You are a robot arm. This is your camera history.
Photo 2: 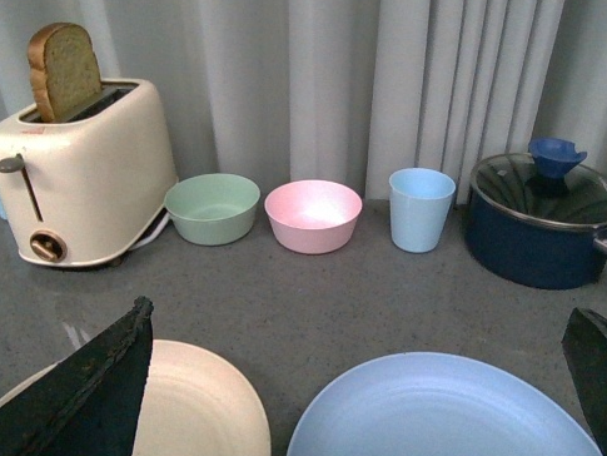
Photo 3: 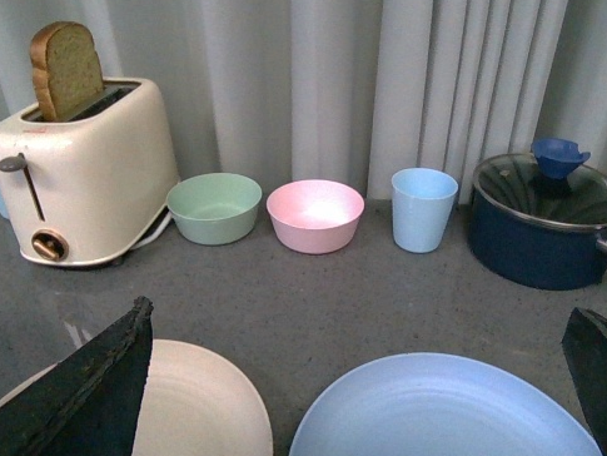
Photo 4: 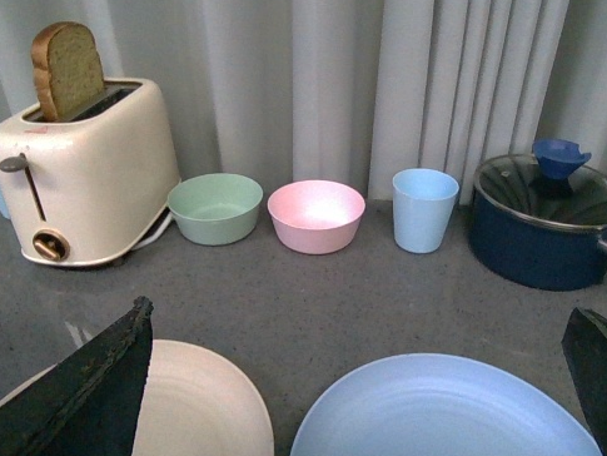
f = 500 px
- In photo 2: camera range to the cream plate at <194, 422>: 38.8 cm
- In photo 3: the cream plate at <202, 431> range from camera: 38.2 cm
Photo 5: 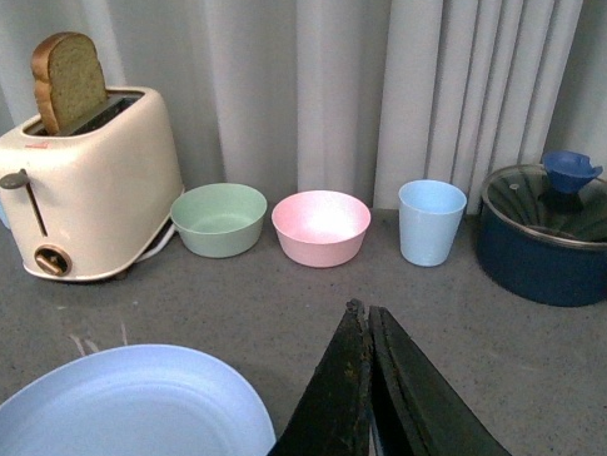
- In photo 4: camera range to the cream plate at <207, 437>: 37.7 cm
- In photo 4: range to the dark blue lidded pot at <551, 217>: 49.4 cm
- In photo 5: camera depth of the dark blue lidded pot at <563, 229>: 48.6 cm
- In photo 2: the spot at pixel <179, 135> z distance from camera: 70.2 cm
